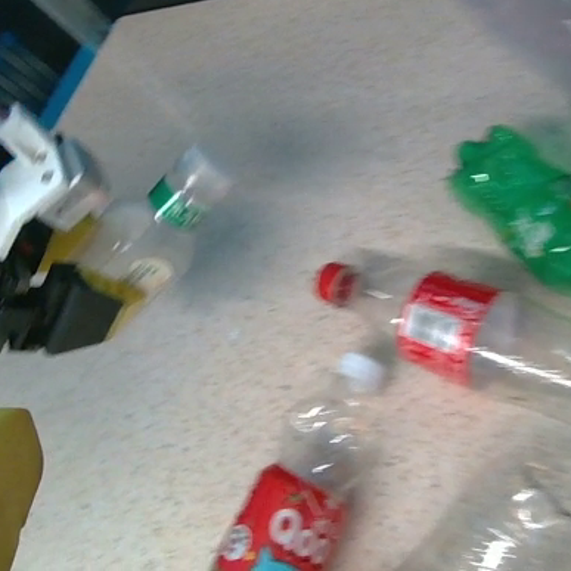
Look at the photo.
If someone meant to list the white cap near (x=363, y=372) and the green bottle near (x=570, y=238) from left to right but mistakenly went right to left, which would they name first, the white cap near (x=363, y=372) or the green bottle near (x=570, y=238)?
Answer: the green bottle
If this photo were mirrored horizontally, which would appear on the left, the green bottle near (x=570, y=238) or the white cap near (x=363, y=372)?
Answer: the green bottle
